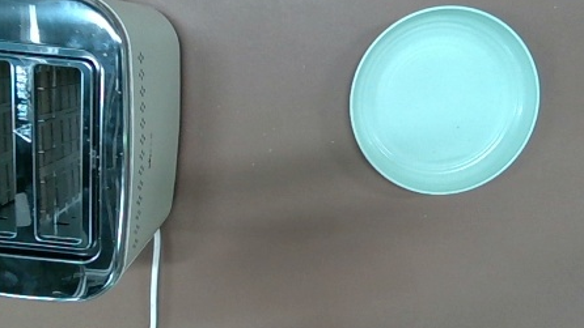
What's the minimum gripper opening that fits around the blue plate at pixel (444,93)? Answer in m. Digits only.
0.199
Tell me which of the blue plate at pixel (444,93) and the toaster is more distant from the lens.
blue plate
